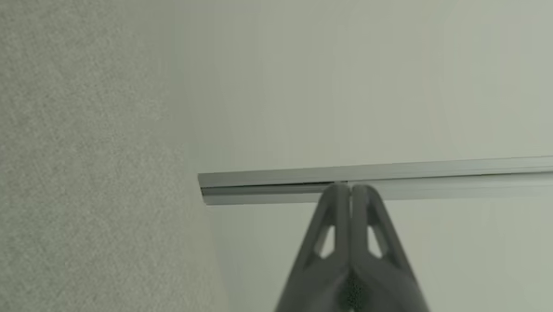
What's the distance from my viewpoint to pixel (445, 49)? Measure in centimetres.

54.2

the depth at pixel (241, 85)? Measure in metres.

0.624

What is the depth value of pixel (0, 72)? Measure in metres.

0.213

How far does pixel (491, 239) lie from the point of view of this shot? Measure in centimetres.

63.2

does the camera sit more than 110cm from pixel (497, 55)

No

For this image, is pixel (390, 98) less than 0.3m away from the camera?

No

